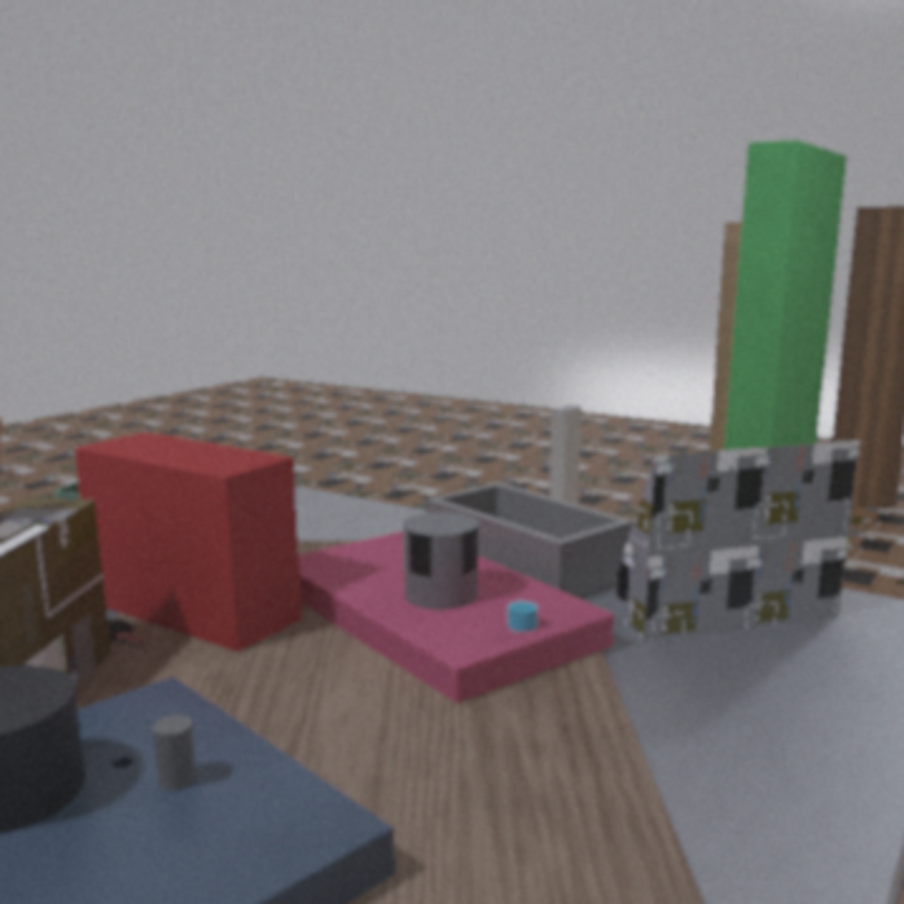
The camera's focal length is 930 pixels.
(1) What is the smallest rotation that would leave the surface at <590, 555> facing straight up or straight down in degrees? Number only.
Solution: 90
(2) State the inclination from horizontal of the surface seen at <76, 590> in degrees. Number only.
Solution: 90
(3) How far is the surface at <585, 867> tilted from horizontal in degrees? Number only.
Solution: 0
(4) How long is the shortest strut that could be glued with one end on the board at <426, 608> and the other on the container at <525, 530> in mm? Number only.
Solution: 10
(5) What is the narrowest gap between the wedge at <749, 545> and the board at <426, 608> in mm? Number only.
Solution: 21
